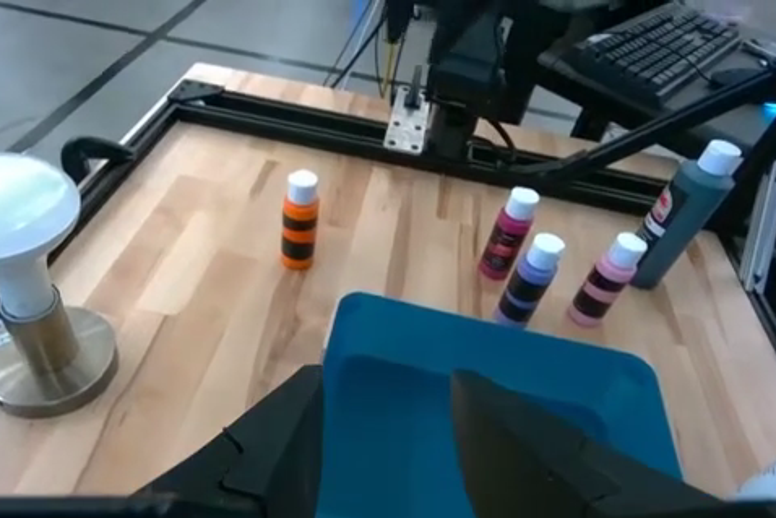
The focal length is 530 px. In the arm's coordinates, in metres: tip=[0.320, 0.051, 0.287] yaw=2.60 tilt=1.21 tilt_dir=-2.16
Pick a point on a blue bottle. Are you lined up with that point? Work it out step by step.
Blue bottle: at (533, 276)
Spot straight below the gripper: below the picture
Offset right in the picture ≈ 0.183 m
Offset up in the picture ≈ 0.295 m
Picture right, in the arm's axes = (cos(yaw), sin(yaw)) = (cos(2.60), sin(2.60)) = (-0.857, 0.516)
Picture up, in the arm's axes = (-sin(yaw), cos(yaw)) = (-0.516, -0.857)
Move = offset right × picture right + offset up × picture up = 0.183 × (-0.857, 0.516) + 0.295 × (-0.516, -0.857) = (-0.309, -0.158) m
Target = tip + move = (0.320, 0.051) + (-0.309, -0.158) = (0.011, -0.107) m
Distance to move = √((-0.309)² + (-0.158)²) = 0.347 m
Lined up (within 0.02 m)? 0.347 ≥ 0.02, so no
